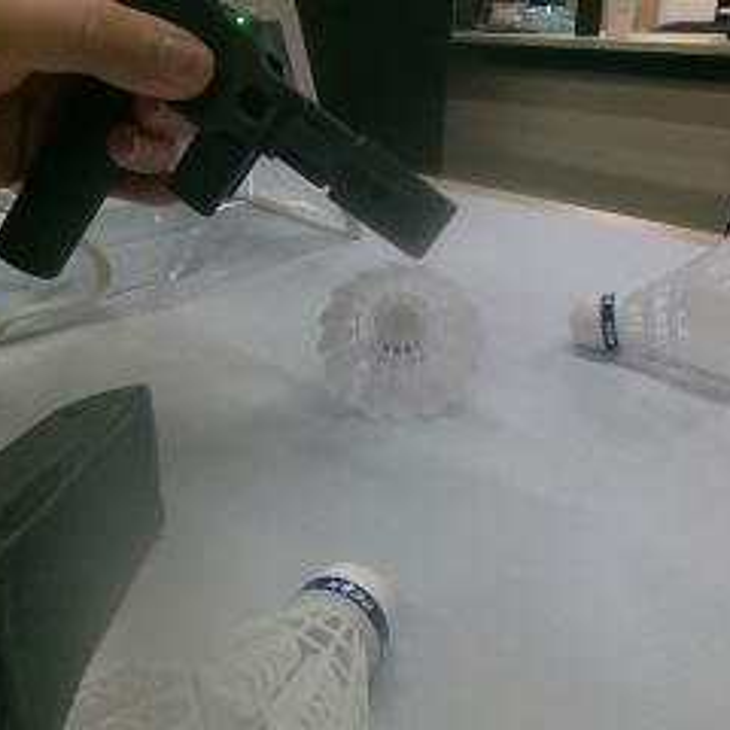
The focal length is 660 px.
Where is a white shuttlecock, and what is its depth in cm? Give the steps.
Position in the image: (399, 345)
Edges: (320, 339), (482, 339)
Apparent size = 482 − 320 = 162 px
Actual size ≈ 6.5 cm
Depth = focal length × actual size / apparent size = 660 × 6.5 / 162 = 26.5 cm
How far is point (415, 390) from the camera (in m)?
0.270
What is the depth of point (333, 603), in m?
0.149
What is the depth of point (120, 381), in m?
0.295
